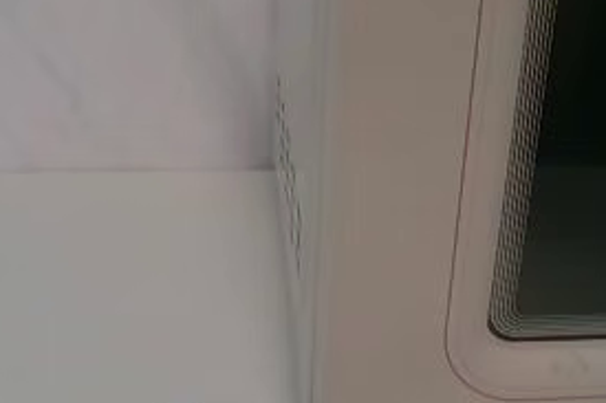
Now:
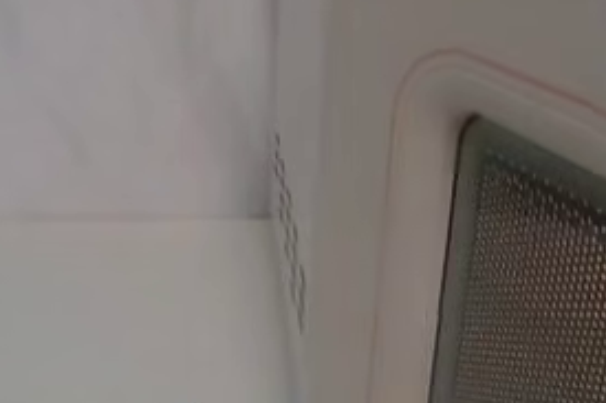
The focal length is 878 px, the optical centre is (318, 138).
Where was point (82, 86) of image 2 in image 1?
[74, 32]
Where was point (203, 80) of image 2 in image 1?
[201, 24]
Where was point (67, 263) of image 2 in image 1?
[60, 215]
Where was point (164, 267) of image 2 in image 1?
[161, 219]
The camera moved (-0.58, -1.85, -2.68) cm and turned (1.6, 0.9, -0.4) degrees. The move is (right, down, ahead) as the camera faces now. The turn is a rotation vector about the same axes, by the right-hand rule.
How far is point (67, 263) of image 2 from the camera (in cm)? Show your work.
In image 1: (60, 215)
Lens distortion: small
With the camera's turn undone = (60, 215) rotated by (-1.6, -0.9, 0.4) degrees = (44, 238)
Parallax in y = 238 - 263 = -25 px
Pixels from centre = 238 - 138 = 100 px
Depth = (focal length * move down - pixels from centre * move ahead) / parallax = (878 * (-1.85) - 100 * (-2.68)) / (-25) = (-1624.3 - (-268)) / (-25) = -1356.3 / (-25) = 54.3 cm
